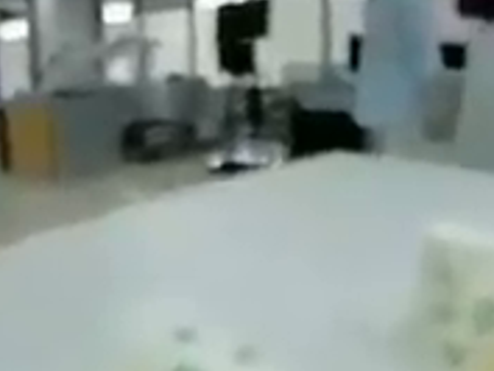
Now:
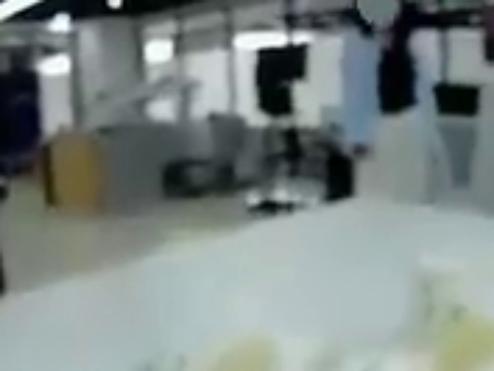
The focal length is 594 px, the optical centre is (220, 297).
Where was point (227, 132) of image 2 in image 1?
[187, 92]
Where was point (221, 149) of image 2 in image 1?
[182, 109]
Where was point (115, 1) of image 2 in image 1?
out of view
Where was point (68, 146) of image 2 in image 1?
[23, 111]
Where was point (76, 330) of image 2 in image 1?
out of view
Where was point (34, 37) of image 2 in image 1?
out of view
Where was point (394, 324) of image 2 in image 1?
[390, 322]
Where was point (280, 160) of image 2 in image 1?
[242, 120]
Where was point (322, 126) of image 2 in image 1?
[285, 85]
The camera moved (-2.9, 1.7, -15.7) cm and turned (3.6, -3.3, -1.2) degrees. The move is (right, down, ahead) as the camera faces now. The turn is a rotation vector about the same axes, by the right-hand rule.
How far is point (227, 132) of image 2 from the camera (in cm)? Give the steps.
Match in image 1: (187, 92)
Lens distortion: too large to triangulate
Depth ≈ 577.5 cm
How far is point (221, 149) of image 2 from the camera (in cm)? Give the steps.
Match in image 1: (182, 109)
Lens distortion: too large to triangulate
Depth ≈ 582.0 cm
